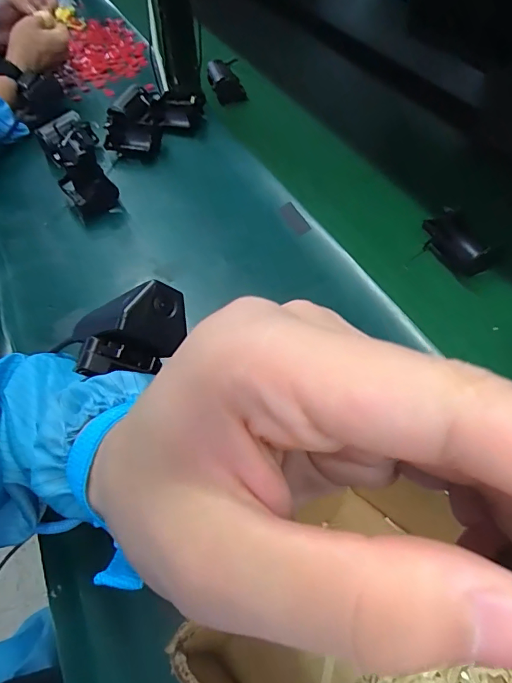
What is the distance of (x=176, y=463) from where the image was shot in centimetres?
8.9

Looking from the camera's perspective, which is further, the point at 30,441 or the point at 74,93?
the point at 74,93

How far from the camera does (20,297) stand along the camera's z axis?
1.573 feet

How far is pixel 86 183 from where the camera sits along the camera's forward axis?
553mm

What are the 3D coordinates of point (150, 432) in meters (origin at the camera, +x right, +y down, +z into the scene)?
(-0.022, 0.019, 0.093)

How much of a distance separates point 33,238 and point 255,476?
21.45 inches

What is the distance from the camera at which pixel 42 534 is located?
32.7 cm

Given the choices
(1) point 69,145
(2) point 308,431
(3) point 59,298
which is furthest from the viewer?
(1) point 69,145

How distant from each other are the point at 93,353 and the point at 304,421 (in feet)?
0.47

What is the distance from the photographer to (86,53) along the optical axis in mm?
846

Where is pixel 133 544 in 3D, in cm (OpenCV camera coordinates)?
(-2.6, 4.3, 9.3)

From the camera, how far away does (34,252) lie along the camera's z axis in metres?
0.53

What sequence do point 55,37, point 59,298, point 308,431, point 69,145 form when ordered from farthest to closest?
point 55,37 > point 69,145 > point 59,298 > point 308,431

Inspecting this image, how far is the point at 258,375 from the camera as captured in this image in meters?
0.08

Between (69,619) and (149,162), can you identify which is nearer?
(69,619)

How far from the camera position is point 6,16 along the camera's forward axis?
75.6 cm

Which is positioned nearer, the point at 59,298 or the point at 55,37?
the point at 59,298

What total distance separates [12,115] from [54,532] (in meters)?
0.62

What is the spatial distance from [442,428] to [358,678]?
0.853 feet

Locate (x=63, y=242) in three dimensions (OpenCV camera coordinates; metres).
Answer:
(-0.230, -0.117, 0.531)

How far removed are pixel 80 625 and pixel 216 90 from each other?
0.74 m

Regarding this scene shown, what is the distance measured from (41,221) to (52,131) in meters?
0.14

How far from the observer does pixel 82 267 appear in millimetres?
503
